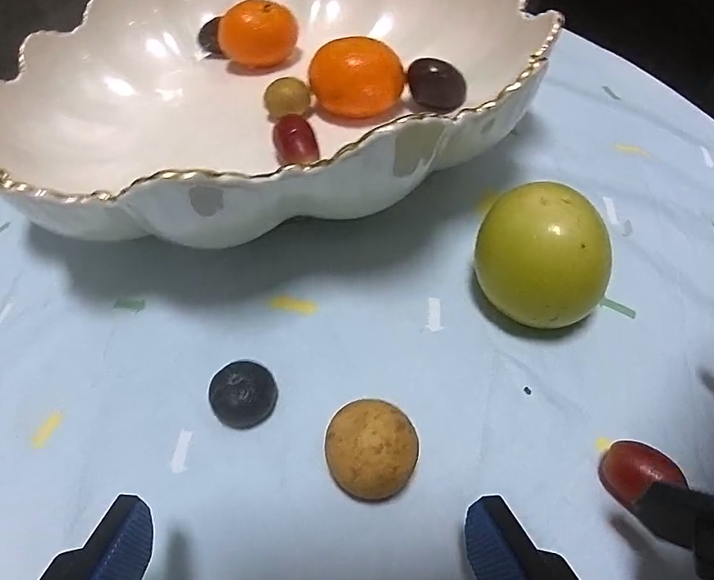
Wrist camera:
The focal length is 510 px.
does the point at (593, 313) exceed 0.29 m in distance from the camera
No

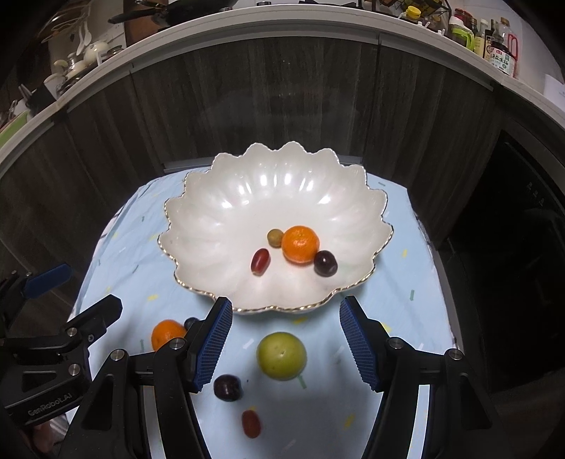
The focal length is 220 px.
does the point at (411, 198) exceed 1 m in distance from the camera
No

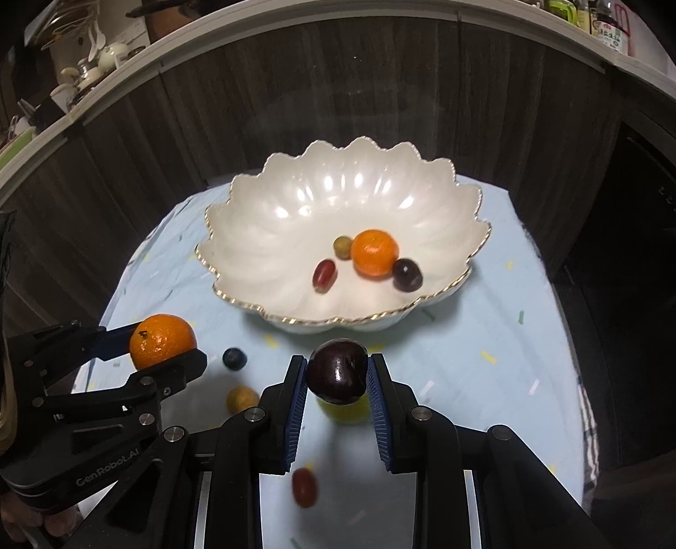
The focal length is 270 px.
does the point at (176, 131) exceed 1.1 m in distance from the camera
No

